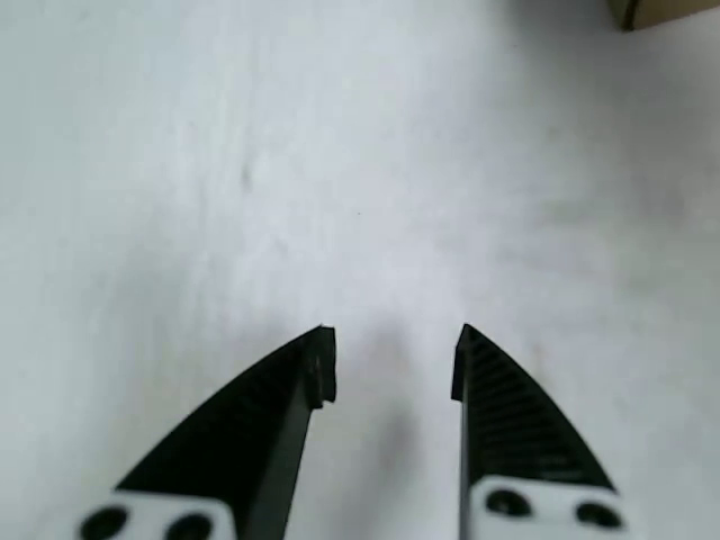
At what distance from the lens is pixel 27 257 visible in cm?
19.8

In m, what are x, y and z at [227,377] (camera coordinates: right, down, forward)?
(-0.042, 0.035, 0.162)

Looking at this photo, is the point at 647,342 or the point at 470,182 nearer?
the point at 647,342

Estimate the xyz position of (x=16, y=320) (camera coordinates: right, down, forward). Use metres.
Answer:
(-0.127, 0.019, 0.188)

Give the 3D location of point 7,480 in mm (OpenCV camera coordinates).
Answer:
(-116, 70, 166)

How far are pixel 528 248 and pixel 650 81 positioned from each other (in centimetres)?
7.0

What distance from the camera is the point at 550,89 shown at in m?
0.173

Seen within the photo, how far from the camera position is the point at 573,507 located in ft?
0.244

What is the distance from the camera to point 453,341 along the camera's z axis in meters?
0.150

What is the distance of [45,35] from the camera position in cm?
24.4

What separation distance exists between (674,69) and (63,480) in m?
0.237

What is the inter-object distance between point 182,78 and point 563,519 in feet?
0.685

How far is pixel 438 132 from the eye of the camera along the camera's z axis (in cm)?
17.7

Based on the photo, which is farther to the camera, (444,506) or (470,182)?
(470,182)

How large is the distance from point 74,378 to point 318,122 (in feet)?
0.408

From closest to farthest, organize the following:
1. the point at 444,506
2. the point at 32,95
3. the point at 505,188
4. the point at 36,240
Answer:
the point at 444,506, the point at 505,188, the point at 36,240, the point at 32,95

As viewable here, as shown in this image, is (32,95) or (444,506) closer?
(444,506)

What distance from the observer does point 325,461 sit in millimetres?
146

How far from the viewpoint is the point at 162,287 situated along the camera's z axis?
0.179 m

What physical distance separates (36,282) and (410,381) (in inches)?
5.74

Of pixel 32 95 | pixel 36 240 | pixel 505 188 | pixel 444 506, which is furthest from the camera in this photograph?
pixel 32 95

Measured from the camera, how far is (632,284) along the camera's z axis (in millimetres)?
145

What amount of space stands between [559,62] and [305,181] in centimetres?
9.7
